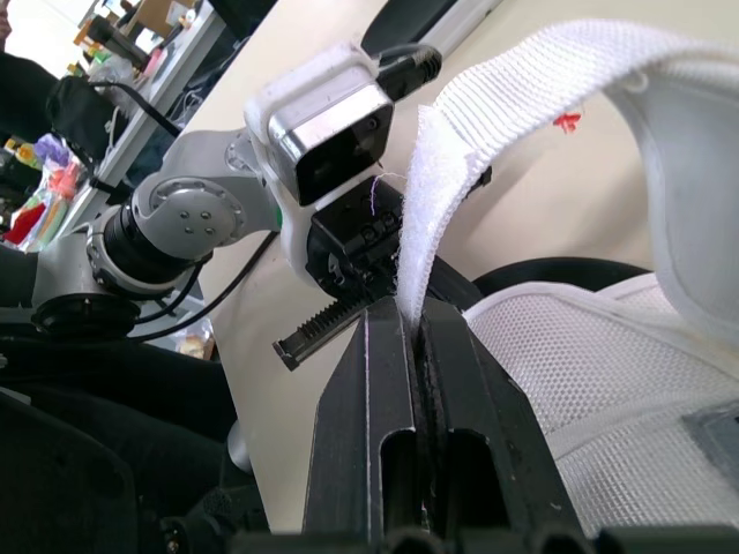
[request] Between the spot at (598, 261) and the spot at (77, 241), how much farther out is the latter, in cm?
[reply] 13.6
